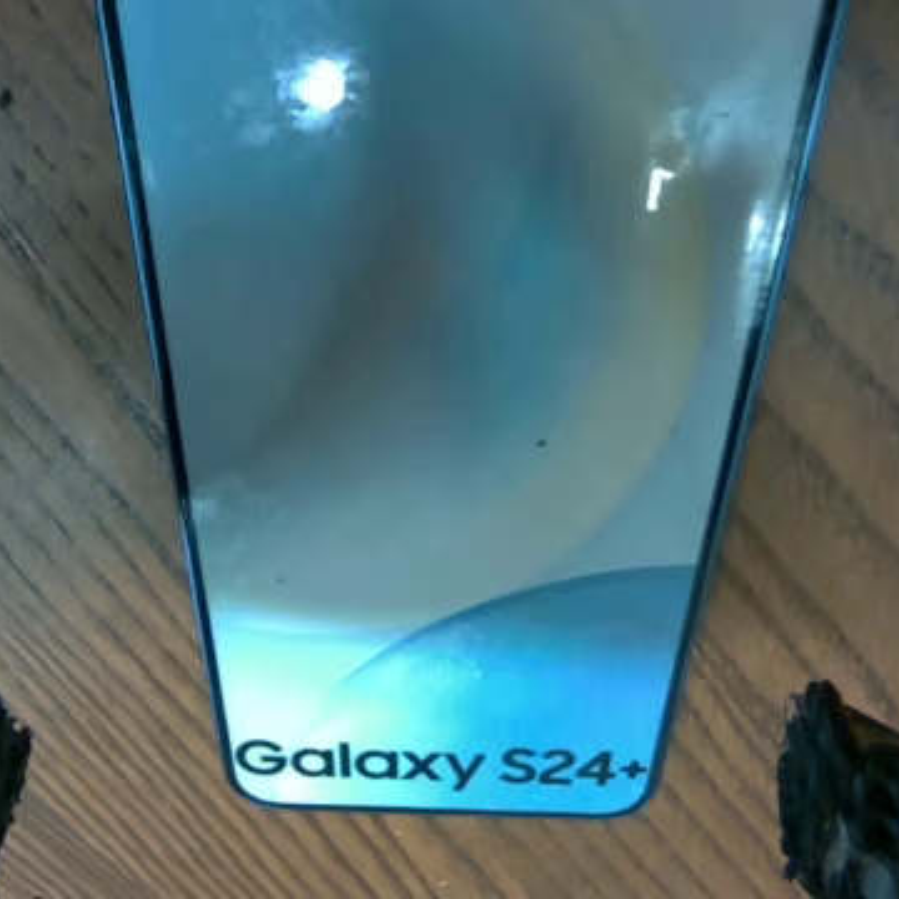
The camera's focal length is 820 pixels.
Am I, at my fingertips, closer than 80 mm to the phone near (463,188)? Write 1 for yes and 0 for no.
1
